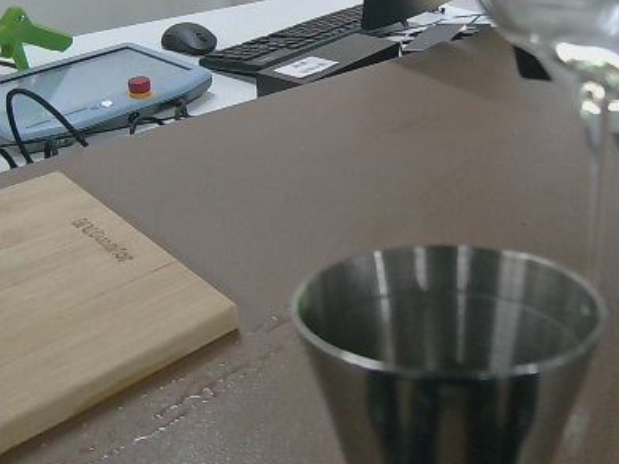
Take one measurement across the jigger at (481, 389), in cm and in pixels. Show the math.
Actual span: about 3.6 cm
Opposite edges: (322, 389), (578, 389)
Apparent span = 578 - 322 = 256 px
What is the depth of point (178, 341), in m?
0.402
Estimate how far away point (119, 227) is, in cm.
49.9
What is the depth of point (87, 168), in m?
0.618
